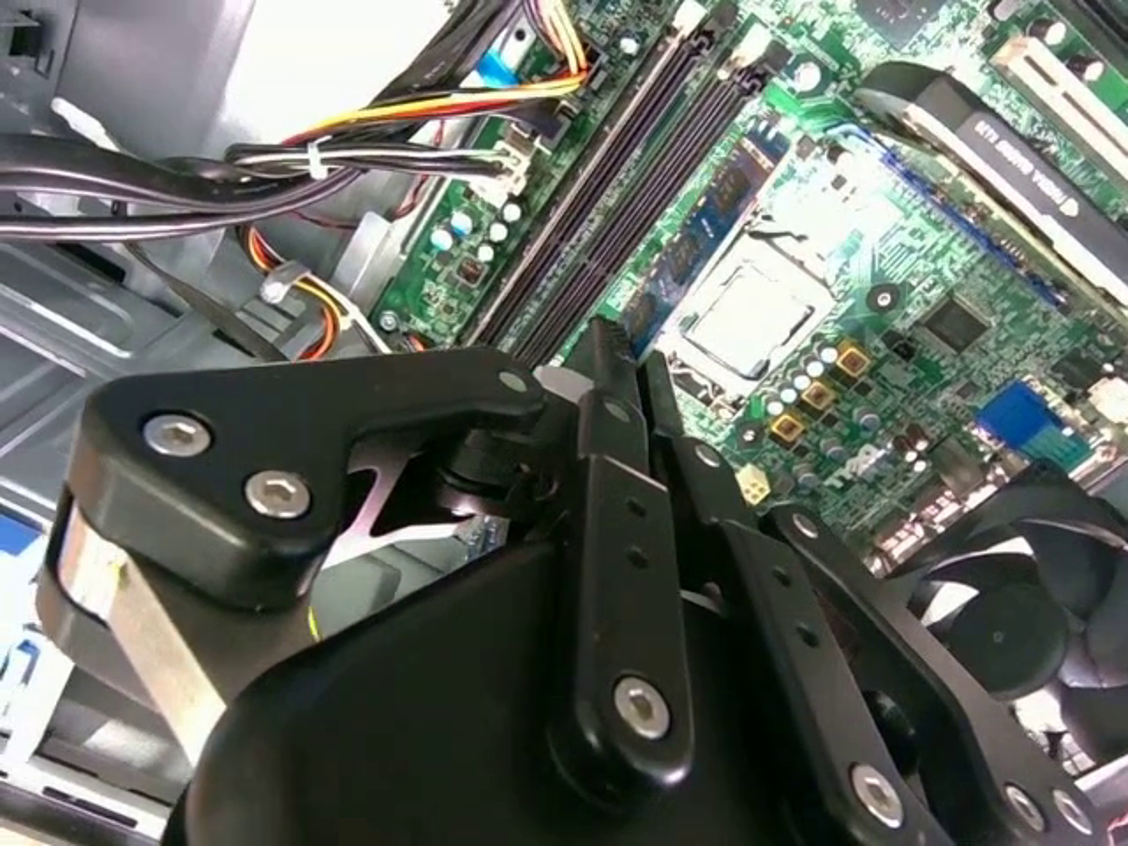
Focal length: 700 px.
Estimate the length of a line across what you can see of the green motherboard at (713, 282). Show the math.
Real size ~ 22.9 cm
Endpoints: (390, 282), (1113, 282)
Size in the image = 1113 - 390 = 723 px
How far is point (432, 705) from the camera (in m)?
0.06
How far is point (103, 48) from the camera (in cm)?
24.9
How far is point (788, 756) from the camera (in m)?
0.07
